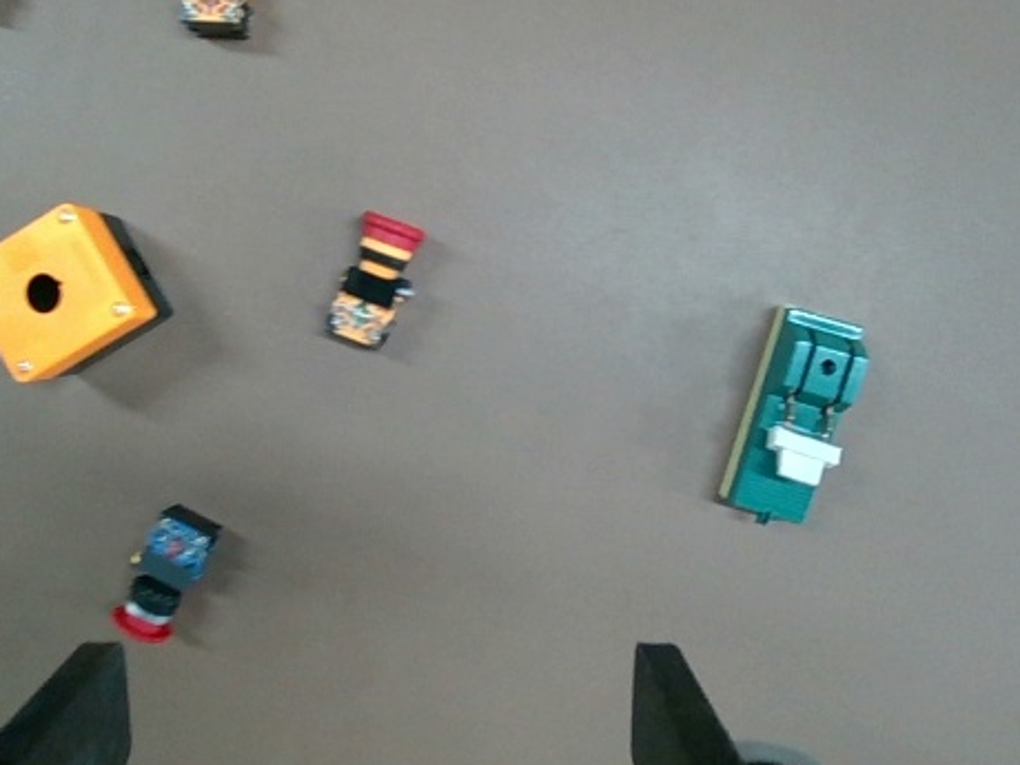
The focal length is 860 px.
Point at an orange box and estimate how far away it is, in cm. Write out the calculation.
Position in the image: (63, 291)
Edges: (24, 228), (99, 356)
Size in pixels = √((99 - 24)² + (356 - 228)²) = 148 px
Real size ≈ 7.9 cm
Distance = focal length · real size / size in pixels = 860 · 7.9 / 148 = 45.9 cm
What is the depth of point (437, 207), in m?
0.516
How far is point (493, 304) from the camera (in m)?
0.519
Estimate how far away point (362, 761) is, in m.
0.545
